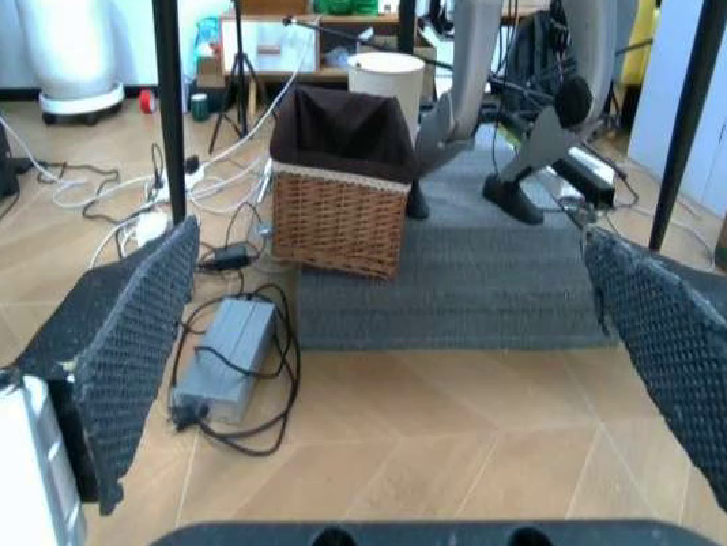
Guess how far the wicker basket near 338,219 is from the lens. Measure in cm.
96.1 cm
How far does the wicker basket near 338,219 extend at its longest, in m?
0.282 m
